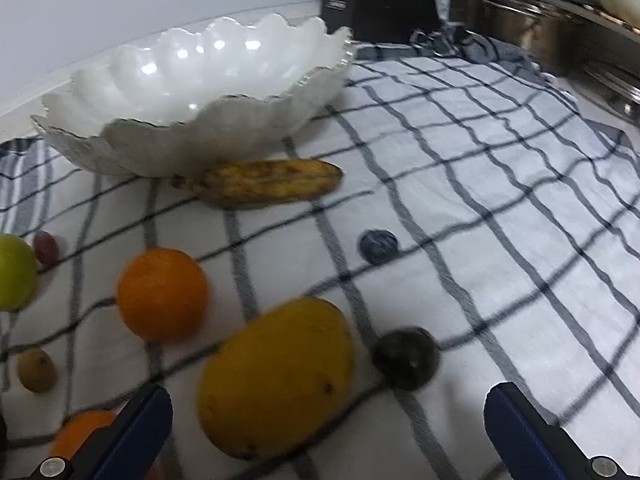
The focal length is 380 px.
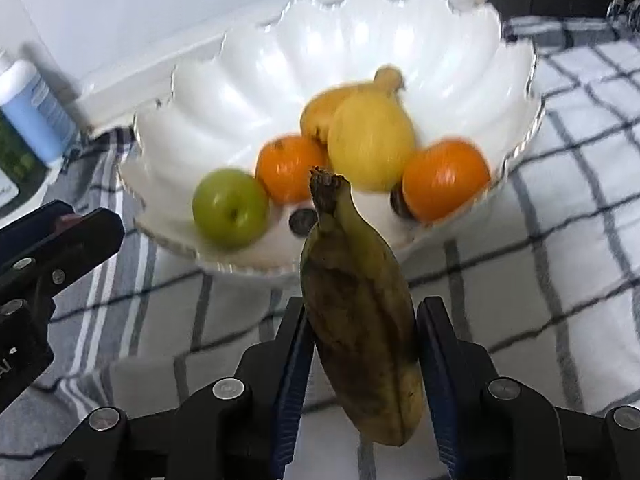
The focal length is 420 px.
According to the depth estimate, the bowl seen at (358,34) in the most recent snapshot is 35.0 cm from the camera.
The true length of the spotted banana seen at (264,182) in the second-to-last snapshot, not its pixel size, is 9.9 cm.
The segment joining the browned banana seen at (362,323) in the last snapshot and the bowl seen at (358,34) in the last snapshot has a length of 30.5 cm.
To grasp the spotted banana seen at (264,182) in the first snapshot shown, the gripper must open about 2.9 cm.
